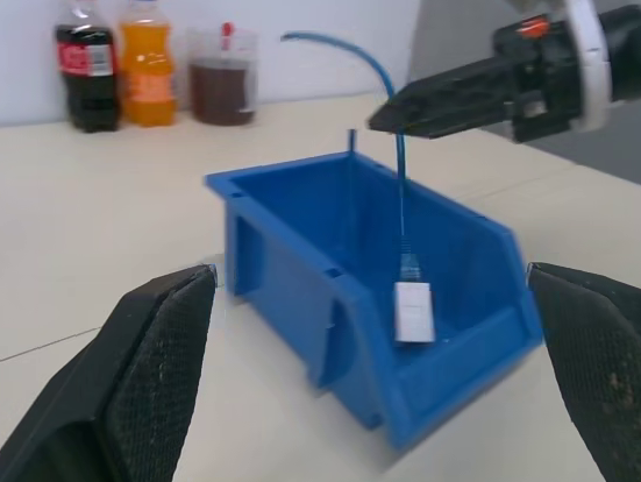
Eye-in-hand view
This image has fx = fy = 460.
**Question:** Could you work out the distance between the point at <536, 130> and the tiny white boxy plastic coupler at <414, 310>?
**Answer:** 4.8 inches.

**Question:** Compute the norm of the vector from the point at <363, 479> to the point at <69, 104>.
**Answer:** 21.6 inches.

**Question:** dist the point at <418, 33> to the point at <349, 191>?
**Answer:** 27.0 inches.

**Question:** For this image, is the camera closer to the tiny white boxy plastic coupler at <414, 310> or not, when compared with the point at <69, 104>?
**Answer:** Yes.

